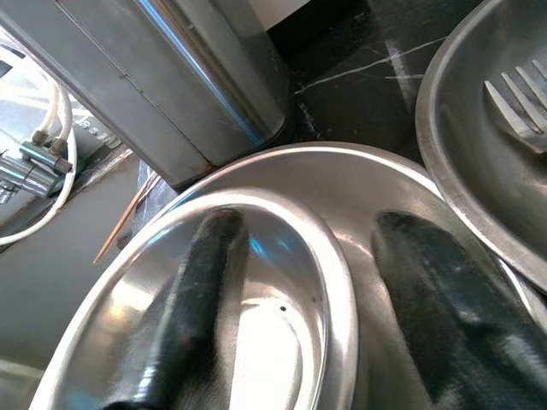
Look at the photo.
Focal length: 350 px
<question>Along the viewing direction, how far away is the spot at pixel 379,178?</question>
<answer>13.8 cm or so.</answer>
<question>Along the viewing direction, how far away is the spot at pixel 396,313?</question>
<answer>8.5 cm or so.</answer>
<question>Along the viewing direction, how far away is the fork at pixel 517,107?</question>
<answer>13.2 cm or so.</answer>
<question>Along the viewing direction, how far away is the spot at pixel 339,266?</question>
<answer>9.4 cm or so.</answer>
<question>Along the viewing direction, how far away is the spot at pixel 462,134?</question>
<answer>12.7 cm or so.</answer>
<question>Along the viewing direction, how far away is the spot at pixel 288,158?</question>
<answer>17.7 cm or so.</answer>
